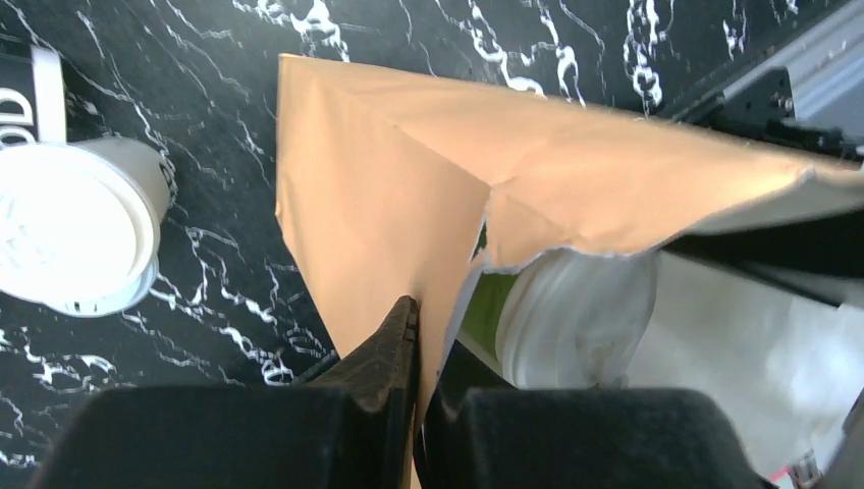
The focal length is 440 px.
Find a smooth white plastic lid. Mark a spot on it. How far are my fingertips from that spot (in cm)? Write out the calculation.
Where the fingertips would meet: at (417, 301), depth ≈ 14.9 cm
Smooth white plastic lid: at (79, 233), depth ≈ 23.2 cm
Ahead = object depth − fingertip depth = 23.2 − 14.9 = 8.3 cm
Right of the fingertips ≈ -18.1 cm
Down from the fingertips ≈ -2.6 cm
Straight-line distance = √(ahead² + right² + down²) = √(8.3² + (-18.1)² + (-2.6)²) = 20.1 cm
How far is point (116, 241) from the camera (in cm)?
23.8
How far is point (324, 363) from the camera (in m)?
0.443
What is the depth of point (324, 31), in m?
0.326
